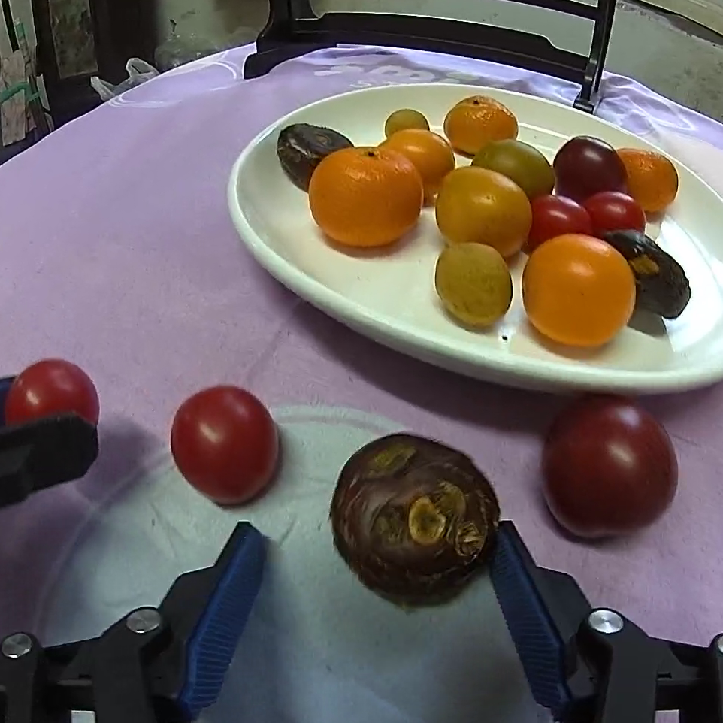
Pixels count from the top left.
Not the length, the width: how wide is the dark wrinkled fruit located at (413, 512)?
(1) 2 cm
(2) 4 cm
(2)
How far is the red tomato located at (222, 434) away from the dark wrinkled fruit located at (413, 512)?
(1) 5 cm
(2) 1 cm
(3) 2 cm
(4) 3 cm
(1)
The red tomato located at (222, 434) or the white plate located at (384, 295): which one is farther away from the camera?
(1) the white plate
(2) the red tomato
(1)
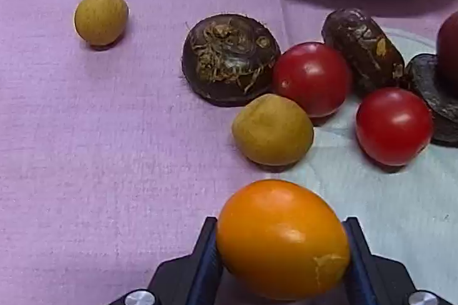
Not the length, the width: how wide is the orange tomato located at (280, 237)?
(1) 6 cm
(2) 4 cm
(2)
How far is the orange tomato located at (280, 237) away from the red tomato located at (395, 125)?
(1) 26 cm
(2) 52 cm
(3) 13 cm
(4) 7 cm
(4)
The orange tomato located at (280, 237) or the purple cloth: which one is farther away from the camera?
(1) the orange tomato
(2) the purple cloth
(2)
